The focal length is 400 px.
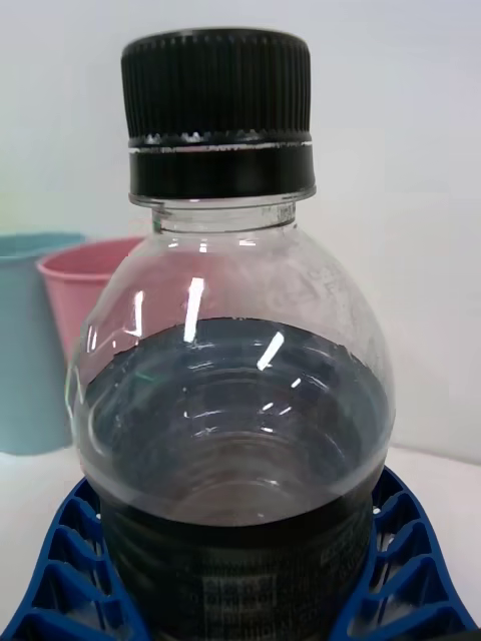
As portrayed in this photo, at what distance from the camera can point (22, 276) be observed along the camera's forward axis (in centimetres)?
35.6

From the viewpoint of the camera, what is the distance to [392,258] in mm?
358

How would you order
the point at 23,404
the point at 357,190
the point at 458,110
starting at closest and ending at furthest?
1. the point at 458,110
2. the point at 357,190
3. the point at 23,404

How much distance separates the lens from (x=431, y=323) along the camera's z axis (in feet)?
1.195

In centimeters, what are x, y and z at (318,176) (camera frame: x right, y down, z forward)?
(7.5, -13.4, 35.9)

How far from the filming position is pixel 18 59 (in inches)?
17.49

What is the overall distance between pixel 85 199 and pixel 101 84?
0.127 metres

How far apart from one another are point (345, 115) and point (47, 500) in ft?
1.489

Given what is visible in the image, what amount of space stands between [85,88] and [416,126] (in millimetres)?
341

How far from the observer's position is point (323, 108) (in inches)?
13.29

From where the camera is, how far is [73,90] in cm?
42.9

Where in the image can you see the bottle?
(235,401)

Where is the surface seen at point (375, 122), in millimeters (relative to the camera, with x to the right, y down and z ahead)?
(116, -168, 325)

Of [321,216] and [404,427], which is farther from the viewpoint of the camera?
[404,427]

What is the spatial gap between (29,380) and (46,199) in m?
0.240

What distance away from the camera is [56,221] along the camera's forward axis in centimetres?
50.6

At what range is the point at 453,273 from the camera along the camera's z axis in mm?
341

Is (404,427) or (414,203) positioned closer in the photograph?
(414,203)
